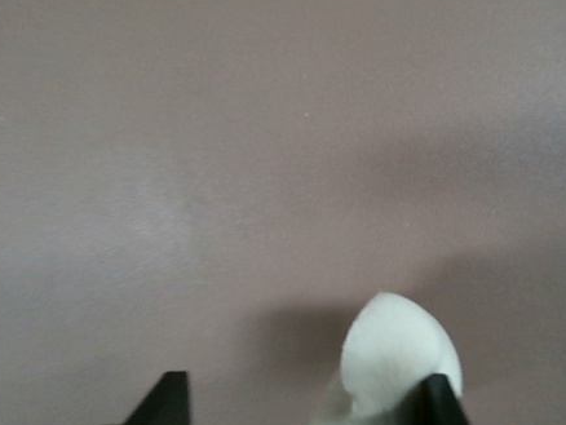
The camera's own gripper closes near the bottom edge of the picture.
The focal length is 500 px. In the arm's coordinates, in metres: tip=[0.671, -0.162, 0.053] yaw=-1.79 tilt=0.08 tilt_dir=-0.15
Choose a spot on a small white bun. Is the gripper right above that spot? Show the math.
Small white bun: at (387, 397)
Spot straight below the gripper: (314, 360)
Offset right in the picture ~ 0.026 m
Offset up in the picture ~ 0.008 m (measured in the arm's xy plane; from this camera angle, the point appears below the landing spot)
Picture right, in the arm's axes = (cos(yaw), sin(yaw)) = (cos(-1.79), sin(-1.79)) = (-0.217, -0.976)
Picture up, in the arm's axes = (-sin(yaw), cos(yaw)) = (0.976, -0.217)
Move = offset right * picture right + offset up * picture up = 0.026 * (-0.217, -0.976) + 0.008 * (0.976, -0.217) = (0.002, -0.027) m
Goal = tip + move = (0.671, -0.162) + (0.002, -0.027) = (0.673, -0.189) m
Length of the move = sqrt(0.002**2 + (-0.027)**2) = 0.027 m
Lined up (within 0.02 m)? 0.027 >= 0.02, so no
